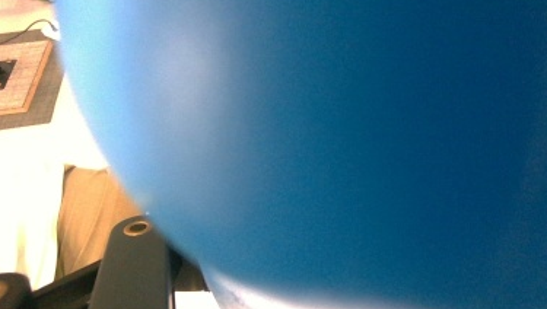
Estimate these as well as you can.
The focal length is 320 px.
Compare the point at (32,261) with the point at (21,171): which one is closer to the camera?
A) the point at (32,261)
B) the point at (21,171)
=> A) the point at (32,261)
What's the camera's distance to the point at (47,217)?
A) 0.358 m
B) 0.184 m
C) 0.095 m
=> A) 0.358 m
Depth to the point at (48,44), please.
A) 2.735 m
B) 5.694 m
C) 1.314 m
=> C) 1.314 m
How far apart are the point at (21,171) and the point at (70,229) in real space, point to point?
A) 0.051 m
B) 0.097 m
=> B) 0.097 m
